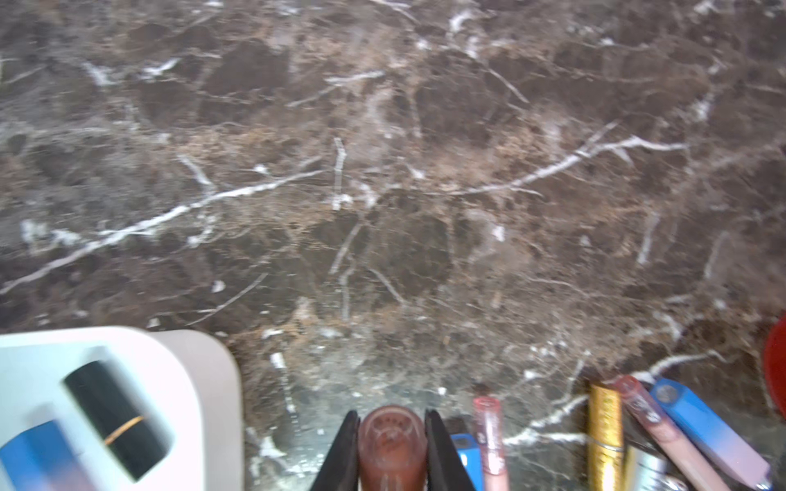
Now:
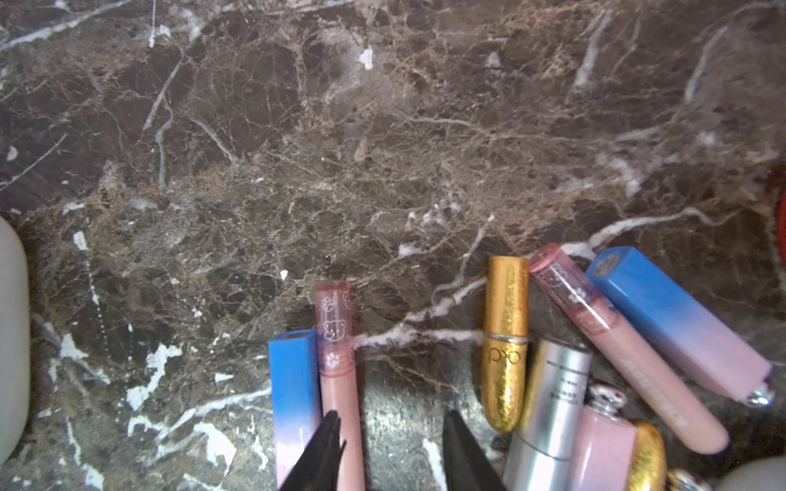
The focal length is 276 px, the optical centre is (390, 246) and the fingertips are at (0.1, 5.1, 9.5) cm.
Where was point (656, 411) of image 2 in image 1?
out of view
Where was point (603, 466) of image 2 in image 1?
out of view
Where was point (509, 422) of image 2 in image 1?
out of view
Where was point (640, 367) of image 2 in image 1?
[694, 466]
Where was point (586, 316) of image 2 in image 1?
[657, 430]
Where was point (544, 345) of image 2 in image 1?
[633, 450]
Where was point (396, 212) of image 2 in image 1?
[523, 346]
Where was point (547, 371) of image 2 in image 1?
[638, 470]
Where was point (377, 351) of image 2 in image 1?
[511, 450]
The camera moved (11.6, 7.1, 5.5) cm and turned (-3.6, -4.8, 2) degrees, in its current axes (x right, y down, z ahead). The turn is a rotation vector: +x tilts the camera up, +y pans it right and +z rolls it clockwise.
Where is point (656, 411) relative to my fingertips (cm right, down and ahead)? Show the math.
Match in image 1: out of view, so can't triangulate
Estimated depth ≈ 12.7 cm
Right of the camera ≈ 12.3 cm
Down from the camera ≈ 7.1 cm
Offset = (right, down, depth) − fingertips = (12.3, 7.1, 12.7) − (0.1, 5.1, 9.5) = (12.2, 2.0, 3.2) cm
Between the fingers? no
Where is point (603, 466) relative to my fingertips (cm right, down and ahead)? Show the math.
Match in image 1: out of view, so can't triangulate
Estimated depth ≈ 11.6 cm
Right of the camera ≈ 9.0 cm
Down from the camera ≈ 8.7 cm
Offset = (right, down, depth) − fingertips = (9.0, 8.7, 11.6) − (0.1, 5.1, 9.5) = (8.9, 3.6, 2.1) cm
Between the fingers? no
